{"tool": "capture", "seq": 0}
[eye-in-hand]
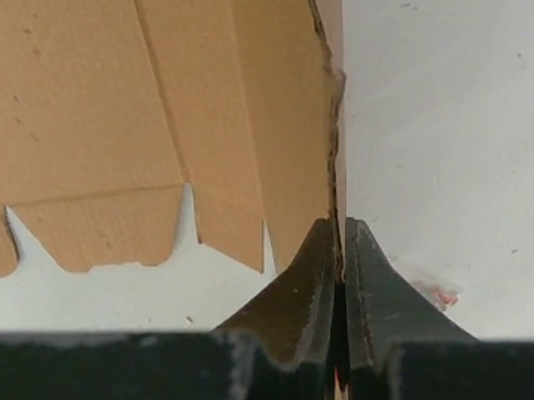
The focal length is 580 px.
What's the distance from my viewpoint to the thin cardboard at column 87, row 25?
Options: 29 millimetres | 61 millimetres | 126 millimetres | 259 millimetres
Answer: 259 millimetres
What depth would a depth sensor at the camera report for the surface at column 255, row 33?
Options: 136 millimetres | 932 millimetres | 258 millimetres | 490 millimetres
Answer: 258 millimetres
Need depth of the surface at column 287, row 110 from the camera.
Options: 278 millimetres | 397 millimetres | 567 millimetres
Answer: 278 millimetres
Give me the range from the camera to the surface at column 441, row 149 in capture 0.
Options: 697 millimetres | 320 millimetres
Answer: 320 millimetres
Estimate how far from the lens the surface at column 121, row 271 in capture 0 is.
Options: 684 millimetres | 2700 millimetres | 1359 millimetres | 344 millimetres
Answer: 344 millimetres
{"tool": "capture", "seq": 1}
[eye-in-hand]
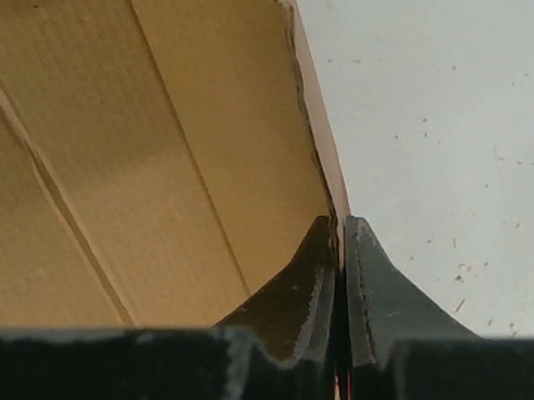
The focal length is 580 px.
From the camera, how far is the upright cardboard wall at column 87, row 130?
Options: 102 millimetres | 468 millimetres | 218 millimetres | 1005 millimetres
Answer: 218 millimetres
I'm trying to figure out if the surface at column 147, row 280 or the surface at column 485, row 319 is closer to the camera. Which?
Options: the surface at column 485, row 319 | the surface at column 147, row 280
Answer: the surface at column 147, row 280
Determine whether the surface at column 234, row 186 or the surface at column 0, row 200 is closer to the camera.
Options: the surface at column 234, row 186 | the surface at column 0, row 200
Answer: the surface at column 0, row 200
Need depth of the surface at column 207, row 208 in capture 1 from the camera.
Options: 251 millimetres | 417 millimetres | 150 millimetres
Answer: 251 millimetres
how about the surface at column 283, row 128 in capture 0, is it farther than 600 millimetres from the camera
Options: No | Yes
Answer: No
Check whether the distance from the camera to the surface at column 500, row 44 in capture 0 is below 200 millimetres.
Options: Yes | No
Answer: No
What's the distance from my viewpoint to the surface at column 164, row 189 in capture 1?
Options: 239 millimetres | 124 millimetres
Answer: 239 millimetres
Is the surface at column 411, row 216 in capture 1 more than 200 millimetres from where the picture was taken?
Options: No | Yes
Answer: Yes
